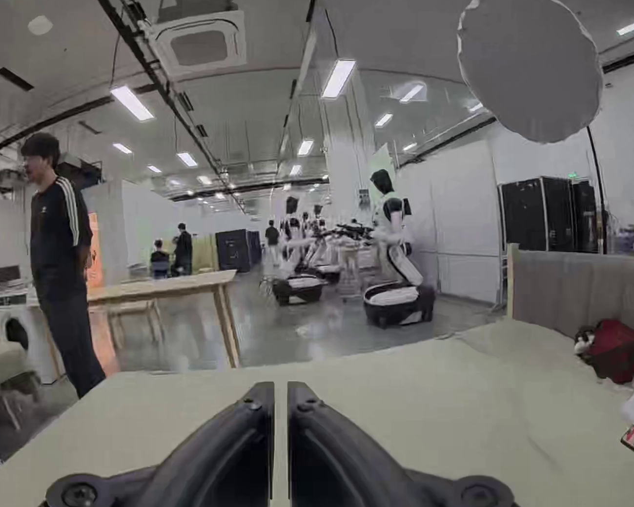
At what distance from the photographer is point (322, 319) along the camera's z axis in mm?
3122

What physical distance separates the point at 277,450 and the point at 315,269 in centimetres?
429.6

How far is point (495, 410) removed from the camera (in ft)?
1.940

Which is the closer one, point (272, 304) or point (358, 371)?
point (358, 371)

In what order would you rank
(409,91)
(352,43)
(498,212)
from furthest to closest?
1. (409,91)
2. (352,43)
3. (498,212)

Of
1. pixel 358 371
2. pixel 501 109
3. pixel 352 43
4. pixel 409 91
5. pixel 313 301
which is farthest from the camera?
pixel 409 91

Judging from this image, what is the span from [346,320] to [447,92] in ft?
26.287

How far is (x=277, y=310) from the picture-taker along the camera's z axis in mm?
3779

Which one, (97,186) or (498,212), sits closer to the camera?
(498,212)

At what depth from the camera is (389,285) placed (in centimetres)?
286.0

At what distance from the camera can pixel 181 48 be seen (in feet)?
7.416

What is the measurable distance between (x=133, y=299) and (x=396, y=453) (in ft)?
5.918

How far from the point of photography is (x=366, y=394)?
2.646 ft

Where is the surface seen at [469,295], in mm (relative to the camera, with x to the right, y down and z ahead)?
(1801, 469, 2946)

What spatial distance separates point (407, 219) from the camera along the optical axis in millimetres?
3948

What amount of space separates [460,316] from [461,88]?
7.668 meters

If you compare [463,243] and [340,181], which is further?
[340,181]

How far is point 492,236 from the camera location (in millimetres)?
2571

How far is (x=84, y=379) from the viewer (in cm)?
94.3

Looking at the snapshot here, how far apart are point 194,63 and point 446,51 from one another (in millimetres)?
5928

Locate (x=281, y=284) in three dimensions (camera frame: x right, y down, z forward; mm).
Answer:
(-492, 435, 3815)

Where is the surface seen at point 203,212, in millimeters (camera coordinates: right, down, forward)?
(-3385, -1281, 7831)

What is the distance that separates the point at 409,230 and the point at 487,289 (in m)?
1.516
